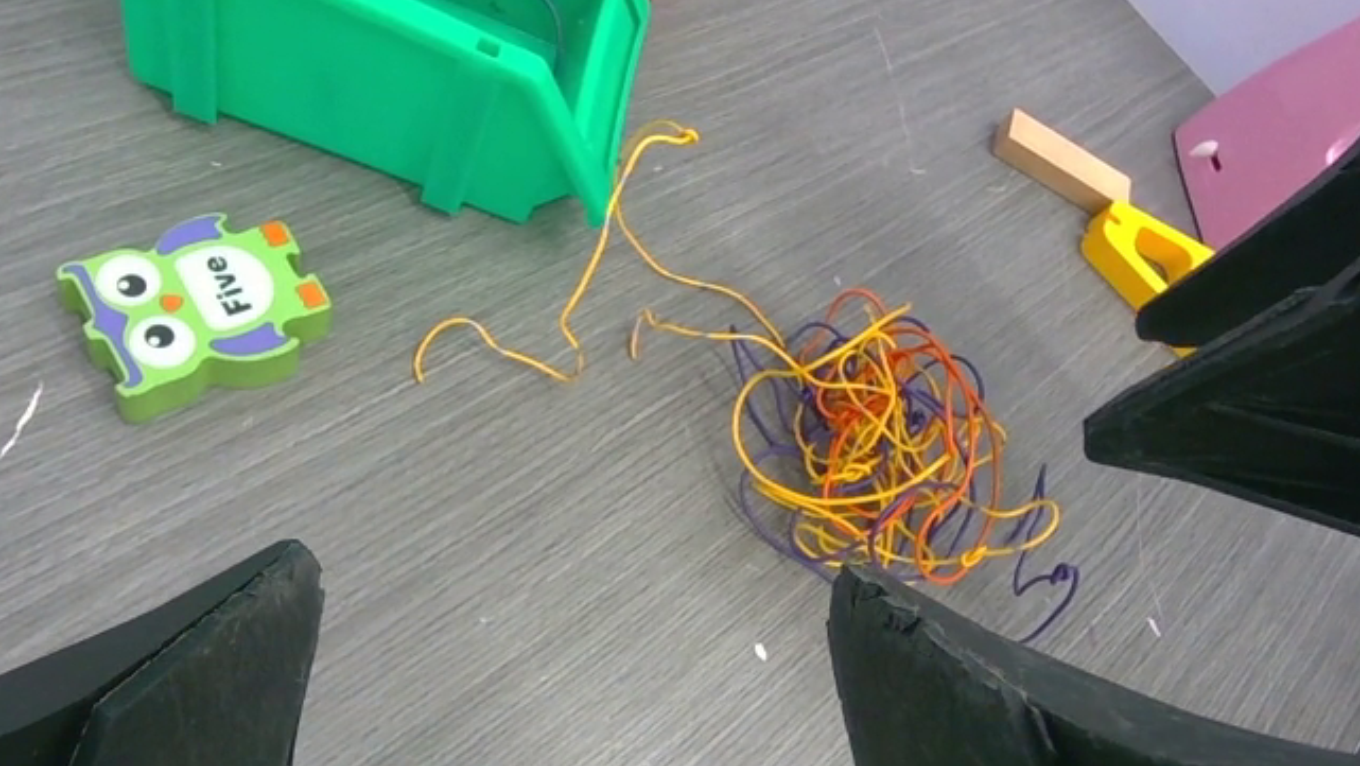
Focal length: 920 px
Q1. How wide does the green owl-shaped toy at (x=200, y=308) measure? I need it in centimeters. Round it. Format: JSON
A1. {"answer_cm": 7}

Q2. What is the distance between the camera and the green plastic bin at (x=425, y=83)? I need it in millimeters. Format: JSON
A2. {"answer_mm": 297}

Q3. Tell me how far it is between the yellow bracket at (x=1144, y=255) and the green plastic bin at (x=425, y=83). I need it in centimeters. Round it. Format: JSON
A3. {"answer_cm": 39}

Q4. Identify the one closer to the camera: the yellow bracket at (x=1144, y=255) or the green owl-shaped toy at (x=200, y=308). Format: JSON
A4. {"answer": "green owl-shaped toy"}

